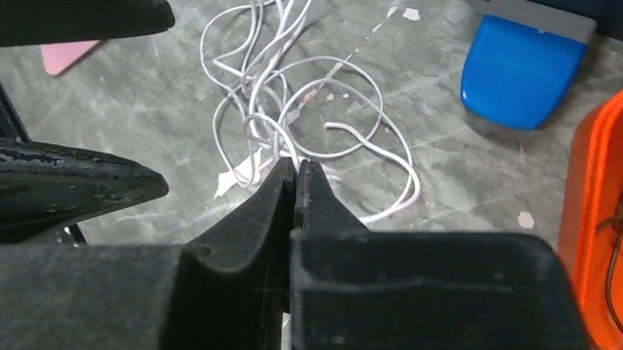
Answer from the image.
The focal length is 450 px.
Q: To tow the blue eraser closer to the centre of the photo, which side of it should the rope be tied to, left or right?
A: Left.
Q: Which way does the blue eraser travel if it's shoved outward, away from the photo's middle, left or right?
A: Right.
